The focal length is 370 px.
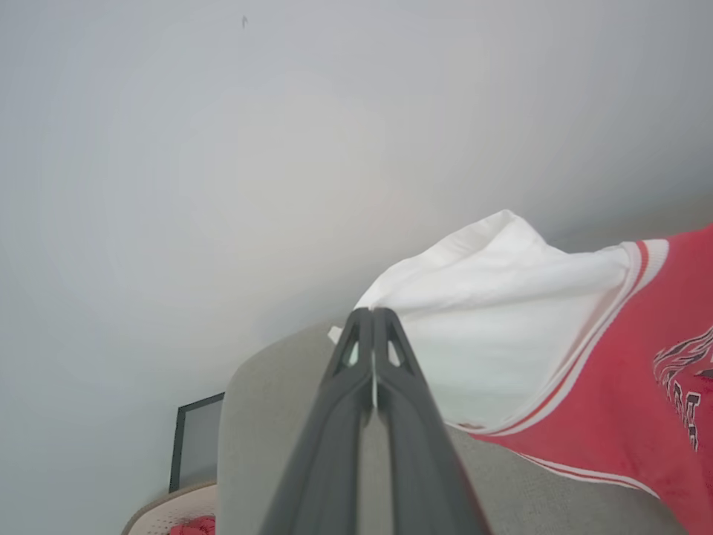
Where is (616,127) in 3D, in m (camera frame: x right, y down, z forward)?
(0.351, -0.189, 0.459)

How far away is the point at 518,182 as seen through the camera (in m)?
0.521

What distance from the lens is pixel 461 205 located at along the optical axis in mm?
548

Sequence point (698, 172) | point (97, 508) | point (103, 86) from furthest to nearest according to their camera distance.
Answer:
point (97, 508), point (698, 172), point (103, 86)

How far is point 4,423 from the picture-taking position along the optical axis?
0.559m

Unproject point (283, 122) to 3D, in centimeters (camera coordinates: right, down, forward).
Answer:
(-8.4, -16.8, 42.2)

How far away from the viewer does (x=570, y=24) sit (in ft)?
1.166

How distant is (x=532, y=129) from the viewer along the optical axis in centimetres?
45.4

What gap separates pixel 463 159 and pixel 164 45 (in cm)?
36.2

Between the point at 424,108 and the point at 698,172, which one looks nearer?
the point at 424,108

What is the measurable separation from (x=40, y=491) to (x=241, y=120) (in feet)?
2.188

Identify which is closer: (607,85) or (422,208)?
(607,85)

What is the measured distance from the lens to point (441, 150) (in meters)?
0.469

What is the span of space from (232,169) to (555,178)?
45.7 centimetres

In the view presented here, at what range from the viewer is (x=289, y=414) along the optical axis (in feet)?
1.504

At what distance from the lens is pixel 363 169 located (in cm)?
48.3

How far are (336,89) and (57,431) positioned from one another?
0.724 m

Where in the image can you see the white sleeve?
(499, 312)
